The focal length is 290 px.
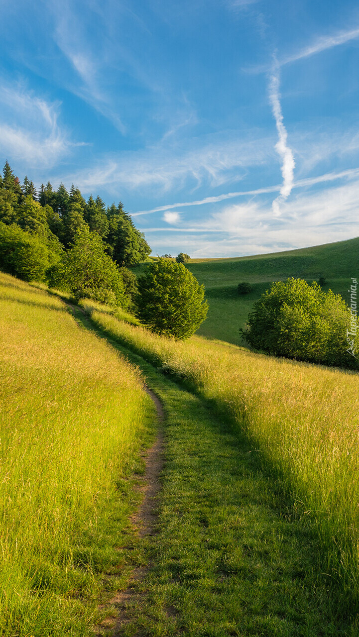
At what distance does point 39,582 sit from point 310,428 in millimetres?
5036

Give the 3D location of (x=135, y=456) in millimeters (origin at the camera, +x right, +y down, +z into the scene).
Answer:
(-969, 3046, 6410)

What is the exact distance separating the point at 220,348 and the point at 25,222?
67055 millimetres

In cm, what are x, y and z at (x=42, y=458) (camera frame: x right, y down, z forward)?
(-207, 212, 439)

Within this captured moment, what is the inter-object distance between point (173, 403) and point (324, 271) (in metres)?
72.2

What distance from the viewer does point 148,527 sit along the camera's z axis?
4.23 m

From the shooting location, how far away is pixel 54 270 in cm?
4997

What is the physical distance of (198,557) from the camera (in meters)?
3.52

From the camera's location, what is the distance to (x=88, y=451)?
17.2 ft

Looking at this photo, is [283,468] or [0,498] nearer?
[0,498]

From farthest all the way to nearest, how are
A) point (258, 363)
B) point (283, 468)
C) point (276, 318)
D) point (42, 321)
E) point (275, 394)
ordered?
point (276, 318), point (42, 321), point (258, 363), point (275, 394), point (283, 468)

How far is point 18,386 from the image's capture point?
234 inches

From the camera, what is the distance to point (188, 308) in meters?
26.6

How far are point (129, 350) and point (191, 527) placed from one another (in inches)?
615

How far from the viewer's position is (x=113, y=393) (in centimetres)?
809

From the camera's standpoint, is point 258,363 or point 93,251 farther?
point 93,251

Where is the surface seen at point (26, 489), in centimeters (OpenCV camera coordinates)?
(-201, 225, 381)

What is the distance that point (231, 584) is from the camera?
121 inches

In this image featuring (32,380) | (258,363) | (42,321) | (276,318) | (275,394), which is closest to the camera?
(32,380)

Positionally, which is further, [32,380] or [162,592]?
[32,380]

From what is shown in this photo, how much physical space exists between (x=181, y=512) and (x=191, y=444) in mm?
2621

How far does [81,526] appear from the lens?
389 cm

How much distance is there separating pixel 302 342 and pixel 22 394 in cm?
3353
